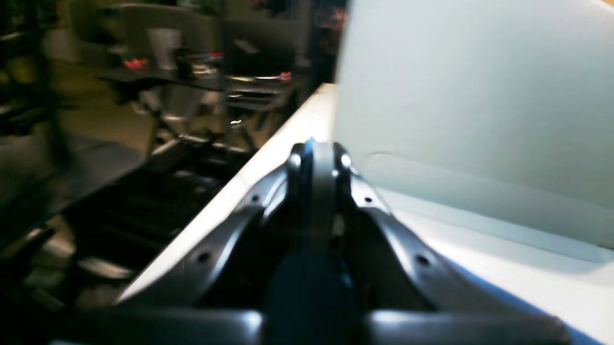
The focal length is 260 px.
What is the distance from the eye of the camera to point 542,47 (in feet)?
1.39

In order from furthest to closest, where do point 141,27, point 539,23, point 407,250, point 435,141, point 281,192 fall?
point 141,27
point 435,141
point 539,23
point 281,192
point 407,250

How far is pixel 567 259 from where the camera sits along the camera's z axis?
0.52 metres

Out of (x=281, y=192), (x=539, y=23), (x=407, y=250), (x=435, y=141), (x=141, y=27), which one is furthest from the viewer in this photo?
(x=141, y=27)

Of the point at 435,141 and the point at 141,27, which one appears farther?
the point at 141,27

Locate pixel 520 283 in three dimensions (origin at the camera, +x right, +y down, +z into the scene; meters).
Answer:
(0.378, 0.198, 0.468)

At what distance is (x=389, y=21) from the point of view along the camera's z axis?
0.46m

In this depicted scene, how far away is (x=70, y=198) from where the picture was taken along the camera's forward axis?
1.406 ft

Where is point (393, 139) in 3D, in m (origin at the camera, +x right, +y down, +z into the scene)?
(0.181, -0.080, 0.581)

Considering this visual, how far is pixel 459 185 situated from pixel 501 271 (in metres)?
0.19

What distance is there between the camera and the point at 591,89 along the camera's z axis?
1.414 ft

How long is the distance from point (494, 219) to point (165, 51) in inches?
50.54

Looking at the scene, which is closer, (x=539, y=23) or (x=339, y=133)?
(x=539, y=23)

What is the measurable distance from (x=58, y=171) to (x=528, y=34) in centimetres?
86.0

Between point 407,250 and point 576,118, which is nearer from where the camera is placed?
point 407,250

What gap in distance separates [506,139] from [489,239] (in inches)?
8.42

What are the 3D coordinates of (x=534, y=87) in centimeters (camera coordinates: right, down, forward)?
(39.1, -15.4, 45.4)

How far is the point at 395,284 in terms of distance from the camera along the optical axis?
0.06 m

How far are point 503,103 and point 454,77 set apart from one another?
0.10 m

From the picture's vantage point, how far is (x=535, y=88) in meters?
0.45

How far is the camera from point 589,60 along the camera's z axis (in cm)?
41.3

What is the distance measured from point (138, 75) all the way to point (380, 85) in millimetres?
971

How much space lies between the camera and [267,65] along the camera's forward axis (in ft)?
3.61
